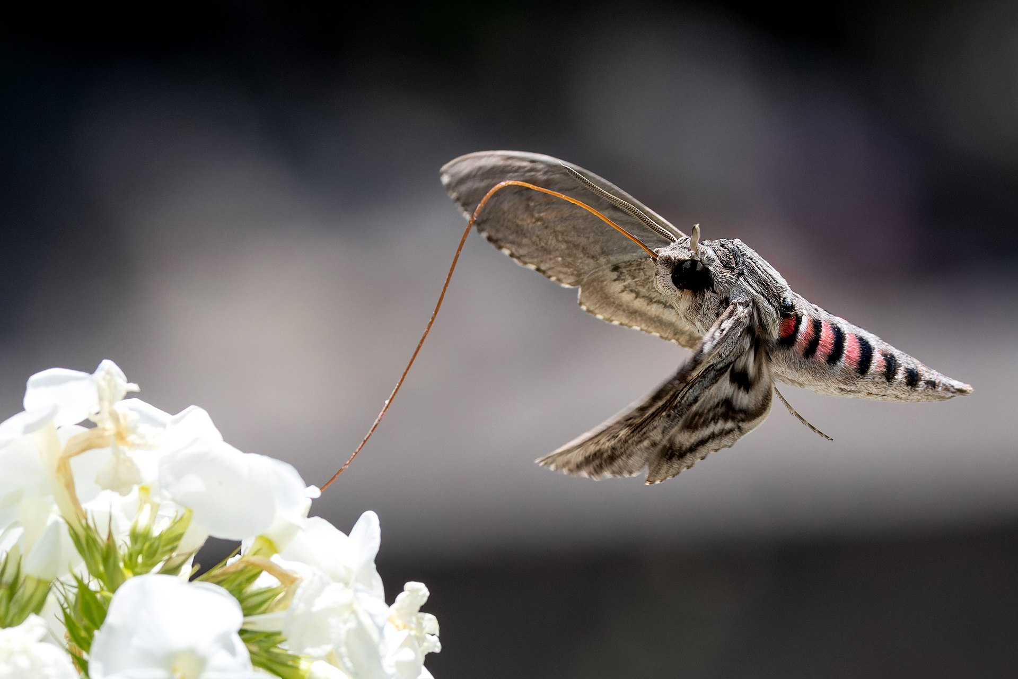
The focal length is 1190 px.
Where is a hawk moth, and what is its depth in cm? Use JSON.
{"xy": [681, 314], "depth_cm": 17.9}
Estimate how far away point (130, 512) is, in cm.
13.3
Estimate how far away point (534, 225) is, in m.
0.19
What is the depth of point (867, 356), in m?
0.17
